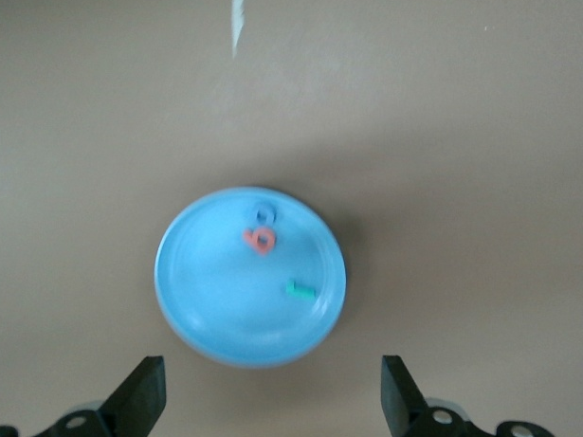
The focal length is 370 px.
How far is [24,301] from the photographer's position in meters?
0.418

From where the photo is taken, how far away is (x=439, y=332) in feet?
1.356

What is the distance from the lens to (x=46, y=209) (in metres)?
0.391

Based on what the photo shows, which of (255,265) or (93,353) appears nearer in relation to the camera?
(255,265)

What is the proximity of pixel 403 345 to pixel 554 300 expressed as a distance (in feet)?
0.572

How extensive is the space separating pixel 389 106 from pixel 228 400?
1.255ft

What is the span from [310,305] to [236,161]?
0.173m

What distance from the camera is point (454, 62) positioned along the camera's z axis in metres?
0.344

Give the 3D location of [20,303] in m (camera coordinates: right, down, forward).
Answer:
(-0.309, 0.097, 0.419)

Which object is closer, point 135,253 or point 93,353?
point 135,253

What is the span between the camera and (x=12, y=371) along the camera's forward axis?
44.1 cm

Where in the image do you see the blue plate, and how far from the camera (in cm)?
(209, 287), 40.2 cm

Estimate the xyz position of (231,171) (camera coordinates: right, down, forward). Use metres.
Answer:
(-0.061, -0.048, 0.375)

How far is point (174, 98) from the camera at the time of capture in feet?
1.180

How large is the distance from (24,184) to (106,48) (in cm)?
16.6

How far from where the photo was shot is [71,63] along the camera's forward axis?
0.355 m

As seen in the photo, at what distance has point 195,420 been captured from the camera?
1.482 feet

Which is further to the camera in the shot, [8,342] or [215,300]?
[8,342]
